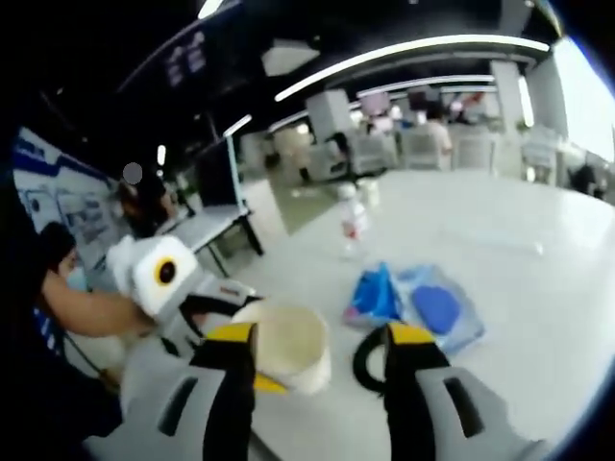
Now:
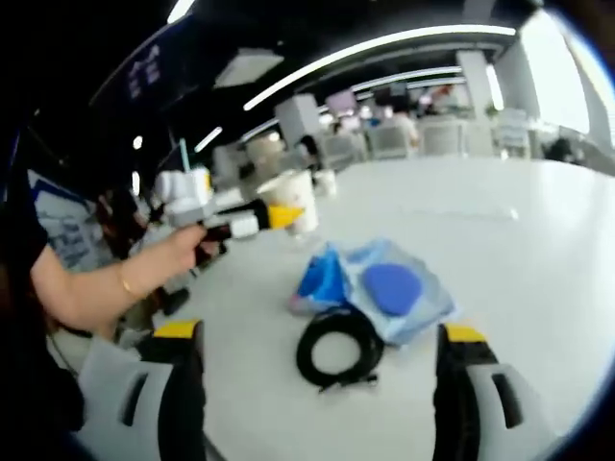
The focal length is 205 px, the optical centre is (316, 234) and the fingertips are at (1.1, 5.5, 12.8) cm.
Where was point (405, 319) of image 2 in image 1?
[448, 338]
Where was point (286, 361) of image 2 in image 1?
[343, 368]
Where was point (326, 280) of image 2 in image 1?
[381, 297]
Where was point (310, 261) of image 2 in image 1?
[362, 275]
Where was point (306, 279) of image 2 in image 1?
[359, 292]
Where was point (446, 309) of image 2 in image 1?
[479, 331]
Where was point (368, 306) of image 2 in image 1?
[418, 324]
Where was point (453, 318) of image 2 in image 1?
[484, 340]
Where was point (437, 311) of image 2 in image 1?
[472, 333]
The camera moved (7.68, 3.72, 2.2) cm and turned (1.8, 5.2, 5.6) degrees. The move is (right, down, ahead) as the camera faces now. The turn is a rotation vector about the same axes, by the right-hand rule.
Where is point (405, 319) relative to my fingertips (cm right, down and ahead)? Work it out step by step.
Same point in image 1: (448, 338)
Lens distortion: too large to triangulate
Estimated depth ≈ 22.1 cm
Right of the camera ≈ 11.1 cm
Down from the camera ≈ 10.6 cm
From the fingertips = (right, down, depth) - fingertips = (11.1, 10.6, 22.1) - (1.1, 5.5, 12.8) = (10.0, 5.1, 9.3) cm
Between the fingers? no
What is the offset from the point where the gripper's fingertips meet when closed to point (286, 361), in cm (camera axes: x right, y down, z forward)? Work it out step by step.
Same point in image 1: (343, 368)
Lens distortion: too large to triangulate
Estimated depth ≈ 23.1 cm
Right of the camera ≈ -3.9 cm
Down from the camera ≈ 16.9 cm
From the fingertips = (right, down, depth) - fingertips = (-3.9, 16.9, 23.1) - (1.1, 5.5, 12.8) = (-5.0, 11.4, 10.3) cm
Between the fingers? no
